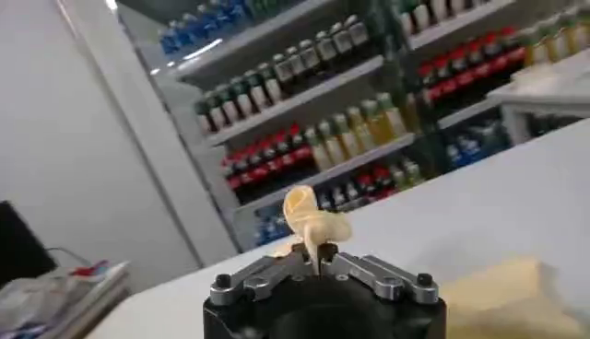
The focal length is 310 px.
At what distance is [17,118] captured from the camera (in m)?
2.11

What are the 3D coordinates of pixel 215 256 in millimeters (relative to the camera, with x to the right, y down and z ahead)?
(-577, 595, 2176)

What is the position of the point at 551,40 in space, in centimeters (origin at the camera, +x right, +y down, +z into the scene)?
(102.5, -53.5, 121.2)

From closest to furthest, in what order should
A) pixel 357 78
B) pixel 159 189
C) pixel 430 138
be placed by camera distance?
pixel 430 138 < pixel 357 78 < pixel 159 189

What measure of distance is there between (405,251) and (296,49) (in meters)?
1.14

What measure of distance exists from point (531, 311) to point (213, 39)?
5.078 ft

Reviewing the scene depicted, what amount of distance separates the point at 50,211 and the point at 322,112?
7.062 feet

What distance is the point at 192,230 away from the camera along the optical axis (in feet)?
7.04

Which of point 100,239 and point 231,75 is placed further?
point 100,239

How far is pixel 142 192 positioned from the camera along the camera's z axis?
2139mm

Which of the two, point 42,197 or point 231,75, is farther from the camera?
point 42,197

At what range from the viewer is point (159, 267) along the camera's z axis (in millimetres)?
2252

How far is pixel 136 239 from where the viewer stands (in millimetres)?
2220

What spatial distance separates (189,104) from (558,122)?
1.61 meters

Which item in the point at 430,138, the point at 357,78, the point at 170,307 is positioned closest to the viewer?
the point at 170,307

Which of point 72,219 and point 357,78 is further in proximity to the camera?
point 72,219

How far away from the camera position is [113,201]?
2.18 m

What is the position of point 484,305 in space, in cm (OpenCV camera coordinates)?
(18.0, 12.6, 28.7)

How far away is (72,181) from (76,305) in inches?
63.65

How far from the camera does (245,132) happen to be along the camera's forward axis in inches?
66.08

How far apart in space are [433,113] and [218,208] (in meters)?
0.99

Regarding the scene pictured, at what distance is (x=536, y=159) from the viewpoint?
50.3 centimetres

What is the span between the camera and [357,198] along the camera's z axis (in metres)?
1.38
